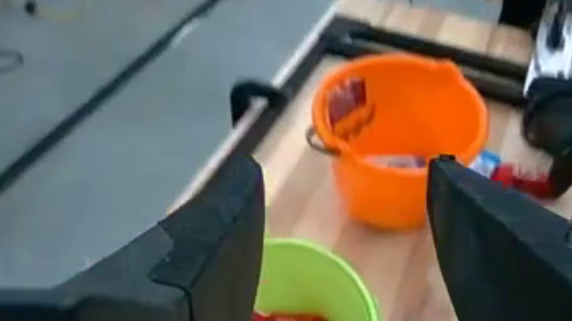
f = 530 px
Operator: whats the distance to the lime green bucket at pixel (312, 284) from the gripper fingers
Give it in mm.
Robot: approximately 356 mm
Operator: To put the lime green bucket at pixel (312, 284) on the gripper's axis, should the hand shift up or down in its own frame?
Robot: down
